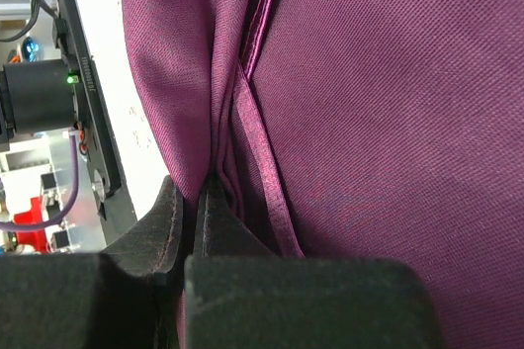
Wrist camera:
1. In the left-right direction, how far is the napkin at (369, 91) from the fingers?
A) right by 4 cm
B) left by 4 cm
A
